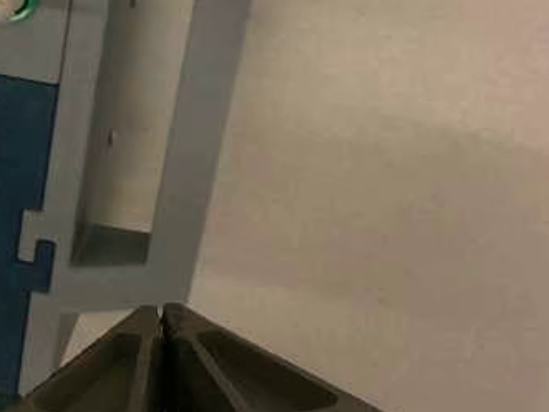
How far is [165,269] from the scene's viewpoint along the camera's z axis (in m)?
0.205

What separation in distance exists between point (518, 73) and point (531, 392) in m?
0.134

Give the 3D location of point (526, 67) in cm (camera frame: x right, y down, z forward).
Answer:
(9.2, -5.2, 29.1)

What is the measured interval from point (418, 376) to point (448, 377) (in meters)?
0.012

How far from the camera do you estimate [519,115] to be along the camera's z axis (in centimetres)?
29.5

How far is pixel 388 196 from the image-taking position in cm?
29.8

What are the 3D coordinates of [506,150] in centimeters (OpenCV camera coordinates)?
(8.7, -2.2, 29.8)

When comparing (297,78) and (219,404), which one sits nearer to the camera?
(219,404)

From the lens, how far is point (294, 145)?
0.289 metres

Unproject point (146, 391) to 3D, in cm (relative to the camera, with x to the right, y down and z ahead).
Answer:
(-1.8, 2.6, 9.7)

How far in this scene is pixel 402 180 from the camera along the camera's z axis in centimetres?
29.7

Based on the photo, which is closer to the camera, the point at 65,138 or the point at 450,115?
the point at 65,138

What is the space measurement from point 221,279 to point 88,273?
0.103 m

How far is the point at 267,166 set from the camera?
0.289m

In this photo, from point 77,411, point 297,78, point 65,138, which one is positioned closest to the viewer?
point 77,411

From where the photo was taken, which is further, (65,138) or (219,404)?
(65,138)

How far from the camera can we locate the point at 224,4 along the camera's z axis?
18.8 centimetres

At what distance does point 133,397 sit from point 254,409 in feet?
0.053

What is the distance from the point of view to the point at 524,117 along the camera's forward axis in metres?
0.295

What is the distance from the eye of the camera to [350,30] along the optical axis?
0.918ft

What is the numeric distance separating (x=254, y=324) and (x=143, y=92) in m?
0.110

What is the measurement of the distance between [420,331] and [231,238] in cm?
8.8

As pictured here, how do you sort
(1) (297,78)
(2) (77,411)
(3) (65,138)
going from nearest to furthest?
(2) (77,411) → (3) (65,138) → (1) (297,78)
